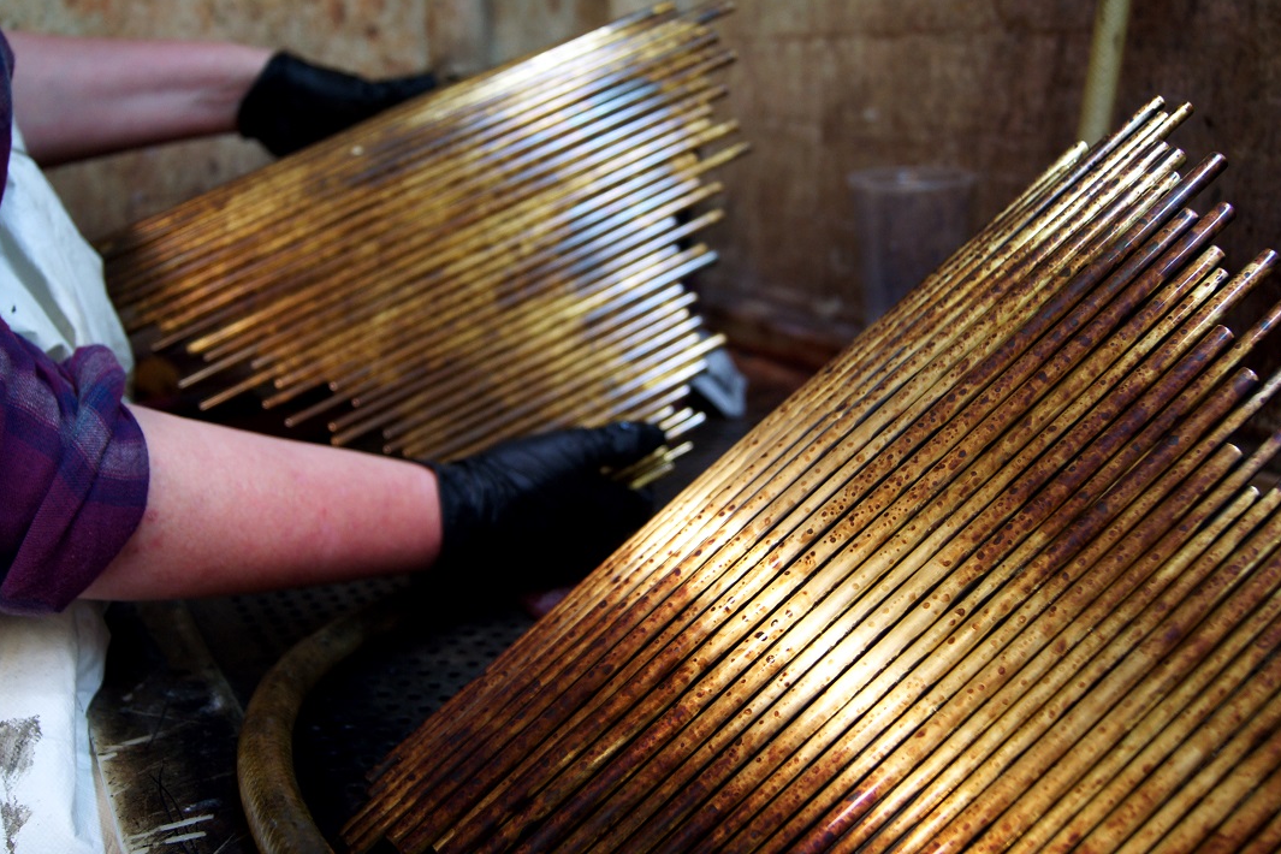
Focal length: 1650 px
<question>What is the depth separation between the spot at pixel x=1188, y=659 and the bundle of thin metal rod at x=464, y=253, the farther of the two?
[A] 0.25 m [B] 0.47 m [C] 0.13 m [D] 0.07 m</question>
<answer>B</answer>
<question>What is the depth separation between the black rubber glove at x=543, y=504 and the spot at pixel x=672, y=105, the farther of the two?
[A] 0.29 m [B] 0.18 m</question>
<answer>B</answer>
<question>Give me the depth of the spot at pixel x=545, y=350.
[A] 1.20 m [B] 0.58 m</question>
<answer>A</answer>
<question>Depth reading at the spot at pixel x=931, y=226?
[A] 1.37 m [B] 0.82 m [C] 0.49 m</question>
<answer>A</answer>
